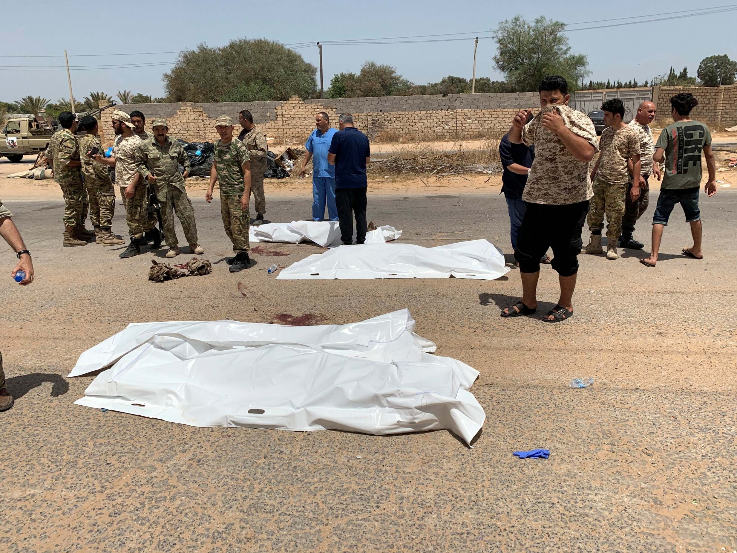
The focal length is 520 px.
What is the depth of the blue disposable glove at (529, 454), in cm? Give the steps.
Edges: (513, 453), (550, 453)
Real size: about 19.8 cm
Size in the image = 550 - 513 = 37 px
Distance from the camera = focal length * real size / size in the image = 520 * 19.8 / 37 = 278.3 cm
